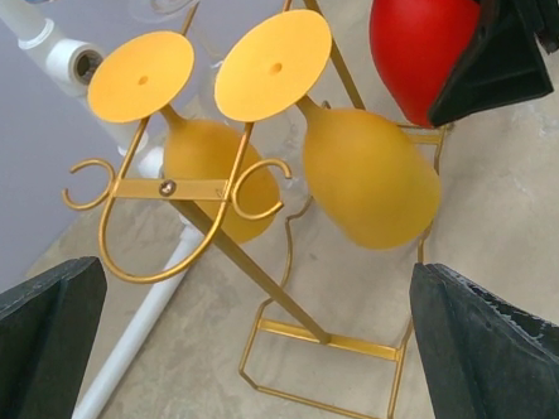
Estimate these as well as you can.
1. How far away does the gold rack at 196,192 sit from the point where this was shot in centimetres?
28.6 cm
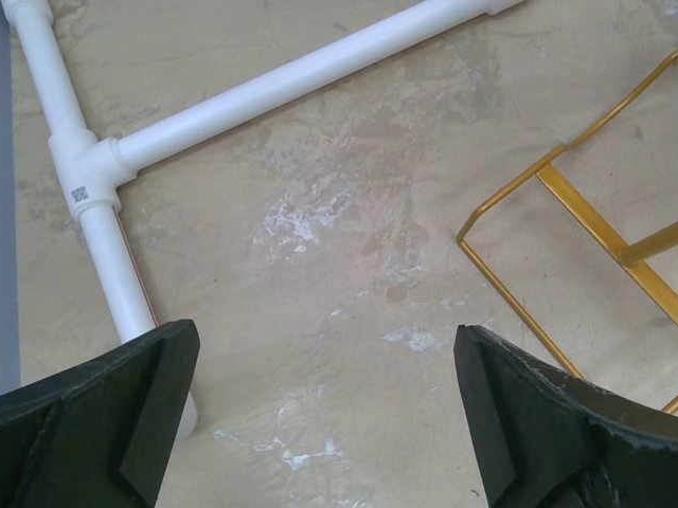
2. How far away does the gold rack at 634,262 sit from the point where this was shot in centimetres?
25.1 cm
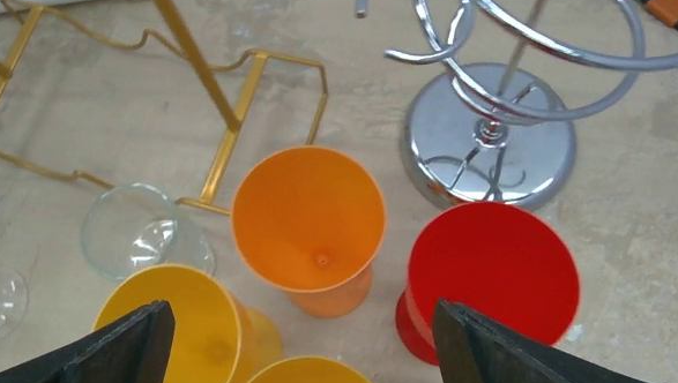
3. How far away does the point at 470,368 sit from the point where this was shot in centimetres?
11.7 cm
